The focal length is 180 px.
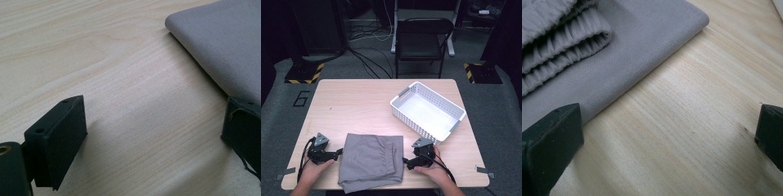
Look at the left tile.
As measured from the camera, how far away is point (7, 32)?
0.480 ft

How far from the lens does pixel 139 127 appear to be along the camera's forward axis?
0.103 m

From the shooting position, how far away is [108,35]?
140 millimetres

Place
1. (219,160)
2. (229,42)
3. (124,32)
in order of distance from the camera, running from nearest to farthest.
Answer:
(219,160) < (229,42) < (124,32)

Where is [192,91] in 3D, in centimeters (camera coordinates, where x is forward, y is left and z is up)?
(11.3, -4.0, 0.5)

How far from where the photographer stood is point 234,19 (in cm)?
12.7

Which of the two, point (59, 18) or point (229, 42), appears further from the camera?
point (59, 18)

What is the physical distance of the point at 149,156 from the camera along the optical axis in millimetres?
95

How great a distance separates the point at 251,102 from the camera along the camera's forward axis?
8.1 centimetres

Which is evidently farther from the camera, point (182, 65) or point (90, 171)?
point (182, 65)

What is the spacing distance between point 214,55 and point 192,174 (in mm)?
72

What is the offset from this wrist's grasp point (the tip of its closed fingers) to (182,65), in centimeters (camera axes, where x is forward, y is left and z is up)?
(1.1, -2.1, 3.0)

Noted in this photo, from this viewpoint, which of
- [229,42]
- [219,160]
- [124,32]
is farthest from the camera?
[124,32]

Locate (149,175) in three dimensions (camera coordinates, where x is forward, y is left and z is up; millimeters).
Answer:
(91, -10, -40)

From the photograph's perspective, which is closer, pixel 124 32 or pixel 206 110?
pixel 206 110

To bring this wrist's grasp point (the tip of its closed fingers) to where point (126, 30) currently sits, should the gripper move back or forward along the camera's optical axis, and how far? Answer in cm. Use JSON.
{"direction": "forward", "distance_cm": 3.0}

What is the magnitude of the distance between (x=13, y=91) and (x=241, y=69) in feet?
0.476

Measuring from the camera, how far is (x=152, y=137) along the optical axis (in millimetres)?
100

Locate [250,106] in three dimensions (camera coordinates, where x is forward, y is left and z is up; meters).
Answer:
(0.075, -0.053, -0.004)

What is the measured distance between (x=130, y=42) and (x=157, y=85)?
0.043 metres

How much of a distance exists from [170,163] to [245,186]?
3.9 cm

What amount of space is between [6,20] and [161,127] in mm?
156

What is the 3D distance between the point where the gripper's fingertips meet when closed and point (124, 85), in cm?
2.6

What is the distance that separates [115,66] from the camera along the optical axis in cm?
12.5

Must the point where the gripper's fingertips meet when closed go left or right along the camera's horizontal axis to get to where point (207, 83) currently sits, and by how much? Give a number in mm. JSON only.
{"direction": "right", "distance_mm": 36}

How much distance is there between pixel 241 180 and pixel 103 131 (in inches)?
3.03

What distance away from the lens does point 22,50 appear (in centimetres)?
13.6
